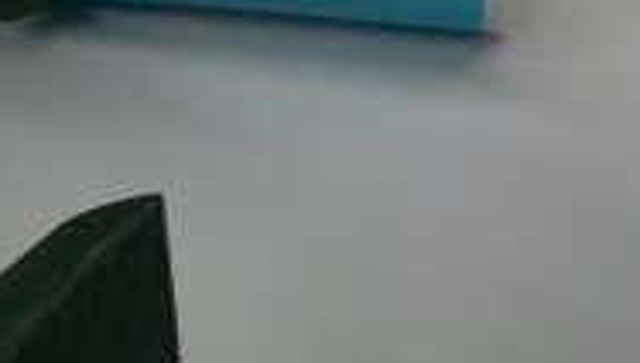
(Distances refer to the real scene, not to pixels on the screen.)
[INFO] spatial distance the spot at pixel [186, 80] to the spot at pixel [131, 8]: 0.042 m
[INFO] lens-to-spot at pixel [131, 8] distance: 0.241 m
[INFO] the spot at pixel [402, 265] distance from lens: 0.167 m
